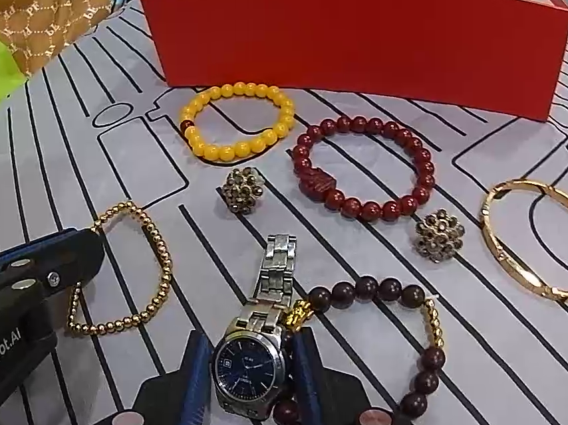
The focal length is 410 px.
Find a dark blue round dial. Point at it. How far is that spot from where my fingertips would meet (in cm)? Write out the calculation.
Where the fingertips would meet: pixel (255, 356), depth ~ 12.9 cm
Dark blue round dial: pixel (243, 364), depth ~ 11.5 cm
Forward = object depth - fingertip depth = 11.5 - 12.9 = -1.4 cm
Right of the fingertips ~ -0.3 cm
Down from the fingertips ~ -0.2 cm
Distance = sqrt(forward**2 + right**2 + down**2) = sqrt((-1.4)**2 + (-0.3)**2 + (-0.2)**2) = 1.4 cm
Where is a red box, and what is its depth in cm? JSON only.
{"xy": [358, 10], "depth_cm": 16.6}
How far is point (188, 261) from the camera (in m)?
0.158
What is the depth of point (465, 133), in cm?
17.5
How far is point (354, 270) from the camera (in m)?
0.143
